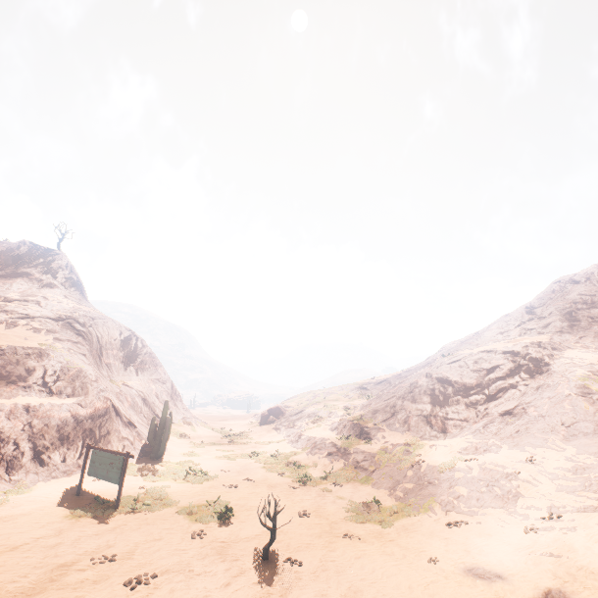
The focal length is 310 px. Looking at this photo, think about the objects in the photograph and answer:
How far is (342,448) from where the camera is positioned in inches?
949

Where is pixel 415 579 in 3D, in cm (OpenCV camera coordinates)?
(336, 814, 886)

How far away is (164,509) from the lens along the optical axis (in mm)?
13679

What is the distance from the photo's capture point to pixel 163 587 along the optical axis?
8.35m

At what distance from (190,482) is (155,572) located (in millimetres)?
9172

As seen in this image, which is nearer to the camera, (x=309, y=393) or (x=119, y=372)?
(x=119, y=372)

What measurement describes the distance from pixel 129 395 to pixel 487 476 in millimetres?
31351

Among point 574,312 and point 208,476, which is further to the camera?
point 574,312

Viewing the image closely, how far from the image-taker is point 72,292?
1540 inches

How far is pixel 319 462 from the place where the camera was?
2337 centimetres

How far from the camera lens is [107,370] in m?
33.2

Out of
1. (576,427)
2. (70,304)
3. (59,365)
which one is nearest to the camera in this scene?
(576,427)

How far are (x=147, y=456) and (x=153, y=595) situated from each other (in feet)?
54.3

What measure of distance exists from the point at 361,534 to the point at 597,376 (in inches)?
708

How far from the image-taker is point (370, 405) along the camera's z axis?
109ft

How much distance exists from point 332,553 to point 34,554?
9.34 metres

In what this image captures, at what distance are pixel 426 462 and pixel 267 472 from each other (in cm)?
1042

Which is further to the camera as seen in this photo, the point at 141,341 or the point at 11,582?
the point at 141,341

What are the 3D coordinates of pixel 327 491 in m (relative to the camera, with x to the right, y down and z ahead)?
(1.66, 10.98, 17.57)

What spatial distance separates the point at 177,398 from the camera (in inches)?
1603

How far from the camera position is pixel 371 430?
87.0 feet

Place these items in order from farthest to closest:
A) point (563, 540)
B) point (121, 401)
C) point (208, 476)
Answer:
point (121, 401)
point (208, 476)
point (563, 540)

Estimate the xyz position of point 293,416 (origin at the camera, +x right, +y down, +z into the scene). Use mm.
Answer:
(-687, 16049, 42349)
